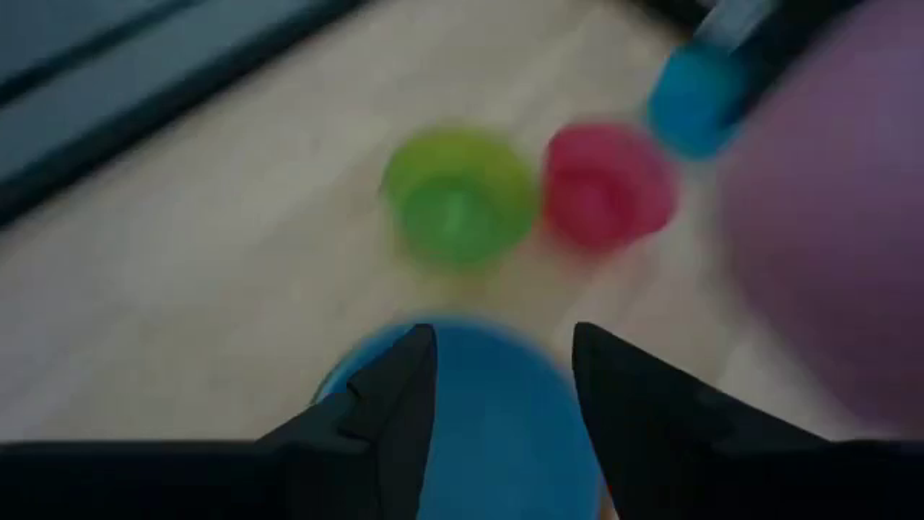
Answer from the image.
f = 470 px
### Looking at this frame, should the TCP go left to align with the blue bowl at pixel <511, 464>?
No.

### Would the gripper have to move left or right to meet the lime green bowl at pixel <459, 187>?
Left.

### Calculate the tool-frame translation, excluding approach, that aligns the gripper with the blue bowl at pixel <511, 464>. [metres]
Right by 0.018 metres, down by 0.161 metres.

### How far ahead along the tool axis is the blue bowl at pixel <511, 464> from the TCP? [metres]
0.134 metres.

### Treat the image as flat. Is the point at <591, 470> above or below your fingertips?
Below.

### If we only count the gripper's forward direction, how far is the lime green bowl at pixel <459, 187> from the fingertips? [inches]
12.2 inches.

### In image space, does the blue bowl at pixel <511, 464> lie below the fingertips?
Yes.

